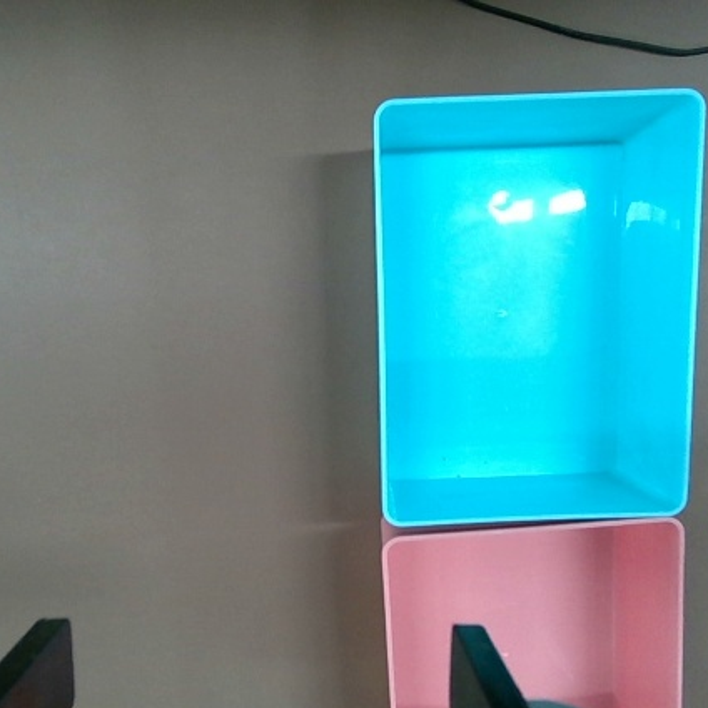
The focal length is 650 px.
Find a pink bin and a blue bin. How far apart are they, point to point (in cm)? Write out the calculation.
Pink bin: at (578, 600), depth ~ 61.8 cm
Blue bin: at (536, 216), depth ~ 57.4 cm
Difference across the image ~ 36.1 cm
Depth difference = 61.8 - 57.4 = 4.4 cm
Total distance = sqrt(difference across the image**2 + depth difference**2) = sqrt(36.1**2 + 4.4**2) = 36.4 cm
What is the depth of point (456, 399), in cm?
59.7
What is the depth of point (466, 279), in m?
0.58
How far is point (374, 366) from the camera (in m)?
0.59
